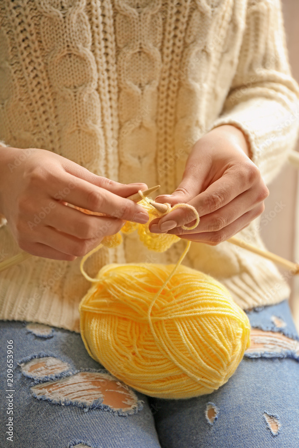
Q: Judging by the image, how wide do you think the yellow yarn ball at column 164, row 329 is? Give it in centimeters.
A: roughly 13.5 cm
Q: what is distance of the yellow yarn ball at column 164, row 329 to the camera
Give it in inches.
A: roughly 14.9 in
